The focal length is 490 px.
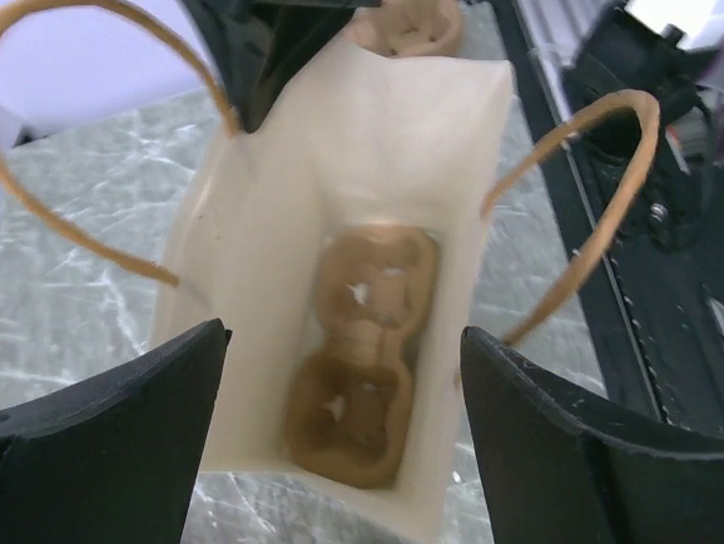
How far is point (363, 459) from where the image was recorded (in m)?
0.382

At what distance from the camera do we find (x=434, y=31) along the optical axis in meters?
0.542

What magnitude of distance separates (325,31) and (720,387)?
15.47 inches

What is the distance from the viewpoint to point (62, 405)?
0.275 feet

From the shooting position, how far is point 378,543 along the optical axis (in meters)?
0.406

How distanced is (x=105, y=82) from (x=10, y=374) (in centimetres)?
41.2

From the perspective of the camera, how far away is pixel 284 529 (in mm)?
429

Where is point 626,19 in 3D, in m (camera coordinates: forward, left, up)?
(0.348, -0.189, 0.180)

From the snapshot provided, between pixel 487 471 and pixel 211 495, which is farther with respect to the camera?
pixel 211 495

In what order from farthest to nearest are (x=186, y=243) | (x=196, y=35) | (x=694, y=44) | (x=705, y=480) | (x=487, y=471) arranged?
1. (x=196, y=35)
2. (x=694, y=44)
3. (x=186, y=243)
4. (x=487, y=471)
5. (x=705, y=480)

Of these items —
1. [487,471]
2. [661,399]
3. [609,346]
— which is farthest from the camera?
[609,346]

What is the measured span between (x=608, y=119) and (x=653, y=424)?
432 millimetres

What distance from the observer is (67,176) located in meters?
0.666

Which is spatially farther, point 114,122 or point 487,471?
point 114,122

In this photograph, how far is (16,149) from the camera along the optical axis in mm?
715

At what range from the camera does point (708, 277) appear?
0.409 meters

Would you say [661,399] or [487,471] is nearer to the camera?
[487,471]

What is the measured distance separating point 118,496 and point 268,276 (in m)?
0.245

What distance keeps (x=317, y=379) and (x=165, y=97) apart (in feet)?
1.572

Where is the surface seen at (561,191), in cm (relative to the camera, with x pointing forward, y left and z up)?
(47.8, -19.5, 7.9)

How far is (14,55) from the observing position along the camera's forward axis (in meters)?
0.637

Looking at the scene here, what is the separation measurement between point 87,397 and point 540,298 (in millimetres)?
414

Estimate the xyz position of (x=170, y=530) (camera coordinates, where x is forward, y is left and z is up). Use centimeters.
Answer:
(11.0, 4.4, -5.9)
